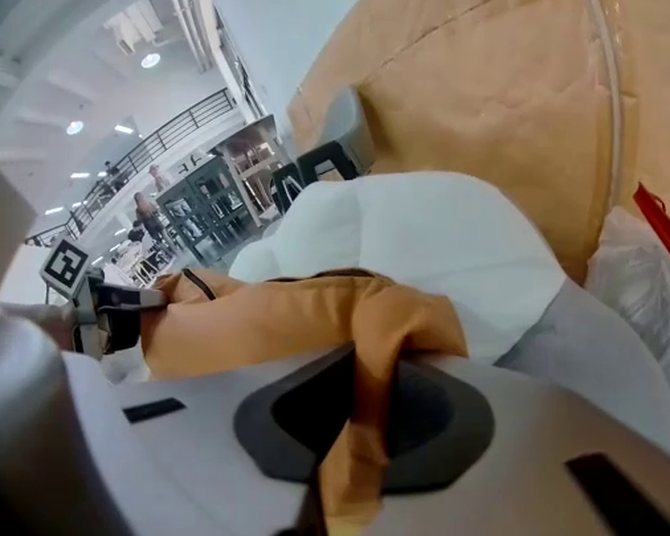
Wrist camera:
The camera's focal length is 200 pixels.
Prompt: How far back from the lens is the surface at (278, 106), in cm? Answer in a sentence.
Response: Along the camera's viewing axis, the surface at (278, 106) is 149.2 centimeters out.

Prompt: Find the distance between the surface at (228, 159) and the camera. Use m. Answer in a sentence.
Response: The surface at (228, 159) appears at a camera distance of 1.348 meters.

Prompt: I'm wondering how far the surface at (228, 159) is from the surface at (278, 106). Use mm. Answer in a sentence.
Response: The real-world distance between the surface at (278, 106) and the surface at (228, 159) is approximately 718 millimeters.

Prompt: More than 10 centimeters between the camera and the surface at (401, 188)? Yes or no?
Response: Yes.

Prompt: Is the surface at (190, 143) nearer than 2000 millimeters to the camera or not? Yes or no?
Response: No.

